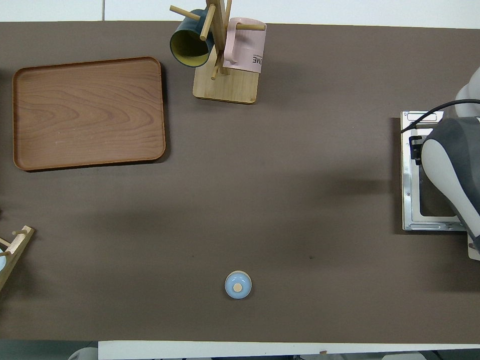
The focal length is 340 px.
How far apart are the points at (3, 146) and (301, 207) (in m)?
0.761
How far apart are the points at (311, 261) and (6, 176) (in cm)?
78.5
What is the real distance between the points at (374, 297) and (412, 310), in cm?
9.0
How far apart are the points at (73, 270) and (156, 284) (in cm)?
19.7
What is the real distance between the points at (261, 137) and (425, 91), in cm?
43.8
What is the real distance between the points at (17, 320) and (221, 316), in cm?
48.5
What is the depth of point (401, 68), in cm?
88.0
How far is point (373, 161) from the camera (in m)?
0.854
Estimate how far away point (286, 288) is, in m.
0.832
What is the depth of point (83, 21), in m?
0.884
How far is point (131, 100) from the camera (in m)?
0.858
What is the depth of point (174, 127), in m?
0.864
